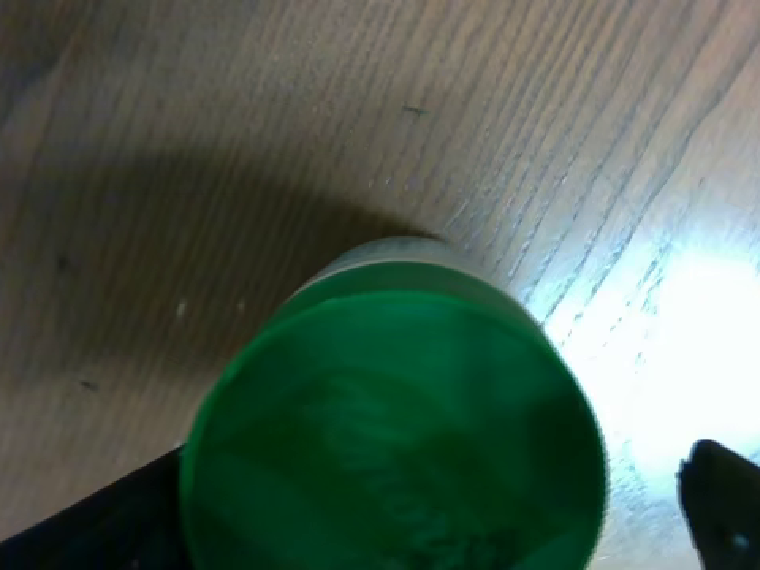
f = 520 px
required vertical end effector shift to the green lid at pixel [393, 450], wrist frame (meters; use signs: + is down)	-0.015
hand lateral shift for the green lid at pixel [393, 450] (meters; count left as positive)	0.007
